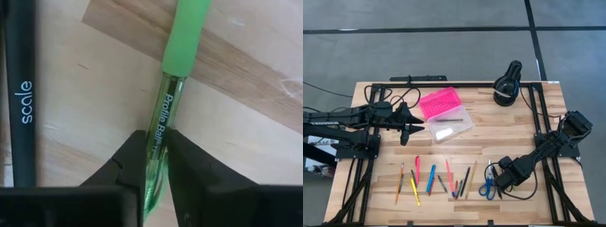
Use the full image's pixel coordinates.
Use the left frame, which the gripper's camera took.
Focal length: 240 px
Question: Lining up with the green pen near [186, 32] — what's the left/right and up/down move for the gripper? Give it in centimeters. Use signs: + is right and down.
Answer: (1.0, -4.9)

